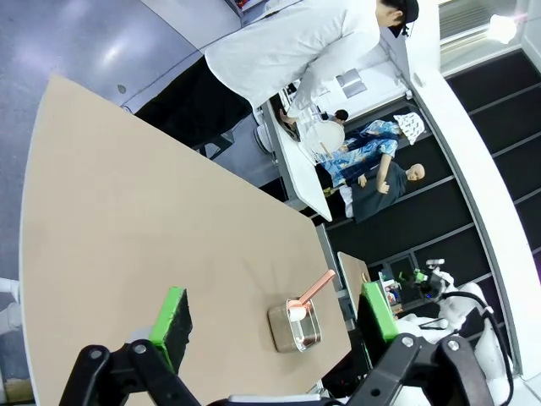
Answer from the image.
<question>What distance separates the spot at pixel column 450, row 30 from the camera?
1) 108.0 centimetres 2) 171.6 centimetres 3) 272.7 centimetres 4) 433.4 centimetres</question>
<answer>3</answer>
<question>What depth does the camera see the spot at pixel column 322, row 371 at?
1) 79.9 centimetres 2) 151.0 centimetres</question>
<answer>1</answer>
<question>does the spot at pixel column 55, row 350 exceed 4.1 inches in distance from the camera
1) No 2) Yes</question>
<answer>2</answer>
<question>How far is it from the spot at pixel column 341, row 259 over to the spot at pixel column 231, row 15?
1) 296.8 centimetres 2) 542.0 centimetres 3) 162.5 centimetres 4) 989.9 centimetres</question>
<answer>1</answer>
